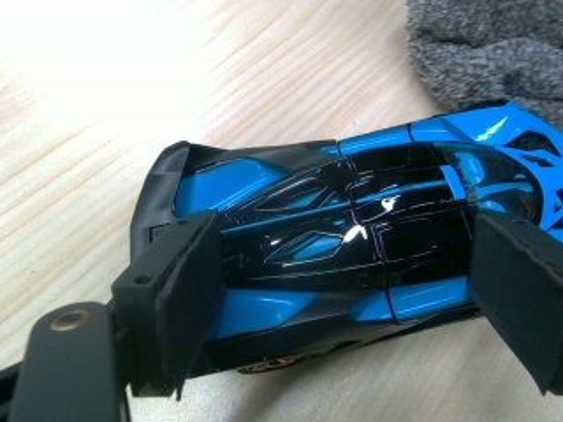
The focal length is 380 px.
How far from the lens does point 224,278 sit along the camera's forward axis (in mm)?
95

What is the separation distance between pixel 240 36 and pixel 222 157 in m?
0.10

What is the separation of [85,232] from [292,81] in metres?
0.11

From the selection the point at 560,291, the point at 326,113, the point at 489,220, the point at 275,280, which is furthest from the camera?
the point at 326,113

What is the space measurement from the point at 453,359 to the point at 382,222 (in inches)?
1.94

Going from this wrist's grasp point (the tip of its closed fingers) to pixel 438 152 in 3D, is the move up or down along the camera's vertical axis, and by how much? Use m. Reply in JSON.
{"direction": "up", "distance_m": 0.026}

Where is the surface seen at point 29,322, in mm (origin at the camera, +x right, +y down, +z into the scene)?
(-84, 37, 133)

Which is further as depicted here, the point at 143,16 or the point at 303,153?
the point at 143,16

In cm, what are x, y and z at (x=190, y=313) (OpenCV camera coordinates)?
(-1.8, 2.0, 7.7)

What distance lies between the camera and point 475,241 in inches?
3.38

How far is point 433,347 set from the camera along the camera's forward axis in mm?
115

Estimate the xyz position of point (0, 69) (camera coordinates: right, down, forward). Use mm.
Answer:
(-139, -70, 199)

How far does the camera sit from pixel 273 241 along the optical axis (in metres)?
0.11

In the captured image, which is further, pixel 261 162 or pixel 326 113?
pixel 326 113

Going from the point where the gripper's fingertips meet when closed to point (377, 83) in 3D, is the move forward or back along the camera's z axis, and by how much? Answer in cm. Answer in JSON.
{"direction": "forward", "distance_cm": 6.0}

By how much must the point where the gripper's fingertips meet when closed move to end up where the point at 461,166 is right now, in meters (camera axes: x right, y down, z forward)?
(0.038, -0.021, 0.002)

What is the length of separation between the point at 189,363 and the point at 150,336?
0.044 ft

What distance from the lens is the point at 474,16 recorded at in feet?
0.46

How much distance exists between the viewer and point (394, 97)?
0.17 meters

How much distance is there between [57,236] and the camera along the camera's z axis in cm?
14.9

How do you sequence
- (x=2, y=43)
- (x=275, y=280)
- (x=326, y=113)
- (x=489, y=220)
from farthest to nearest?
1. (x=2, y=43)
2. (x=326, y=113)
3. (x=275, y=280)
4. (x=489, y=220)

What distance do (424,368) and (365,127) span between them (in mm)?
96

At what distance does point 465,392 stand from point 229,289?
0.250 feet

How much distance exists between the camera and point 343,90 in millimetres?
172

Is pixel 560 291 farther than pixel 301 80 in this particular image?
No

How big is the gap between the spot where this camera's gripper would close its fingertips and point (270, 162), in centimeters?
3.2

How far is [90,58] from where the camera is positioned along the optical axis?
197mm
